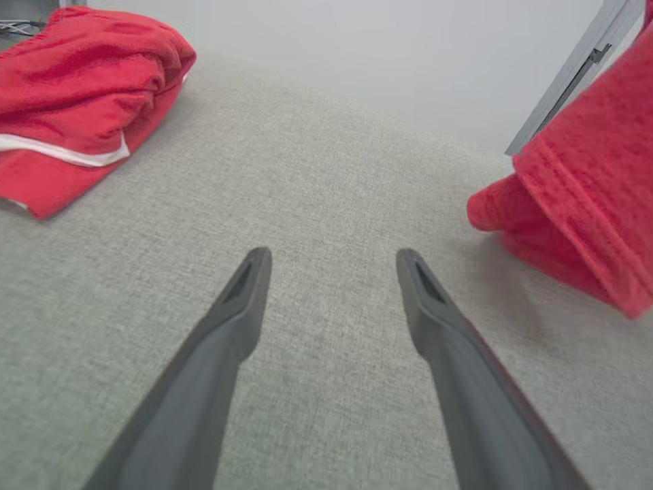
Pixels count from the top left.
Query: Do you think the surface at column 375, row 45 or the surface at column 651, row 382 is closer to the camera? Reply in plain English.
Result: The surface at column 651, row 382 is nearer the lens.
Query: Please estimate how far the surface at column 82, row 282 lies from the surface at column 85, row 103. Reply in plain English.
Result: approx 4 inches
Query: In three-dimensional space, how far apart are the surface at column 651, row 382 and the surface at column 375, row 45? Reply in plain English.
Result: I get 25 inches.
